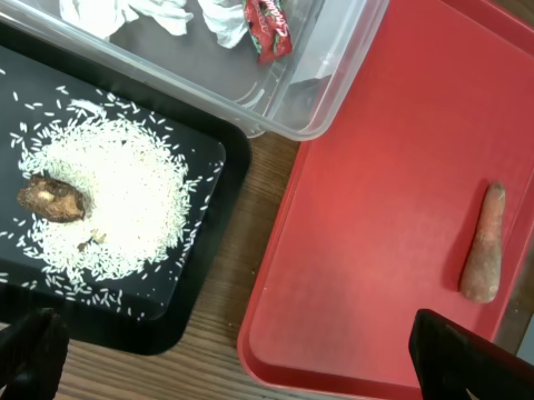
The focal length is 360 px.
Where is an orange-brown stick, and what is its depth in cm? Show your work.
Location: (478, 279)
Opposite edges: (476, 301), (496, 183)
Apparent size = √((496 - 476)² + (301 - 183)²) = 120 px
Actual size ≈ 12.5 cm
Depth = focal length × actual size / apparent size = 360 × 12.5 / 120 = 37.5 cm
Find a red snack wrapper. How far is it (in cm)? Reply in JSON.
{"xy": [266, 20], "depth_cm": 26.4}
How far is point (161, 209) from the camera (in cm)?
29.5
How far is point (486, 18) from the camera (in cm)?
34.9
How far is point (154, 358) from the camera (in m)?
0.316
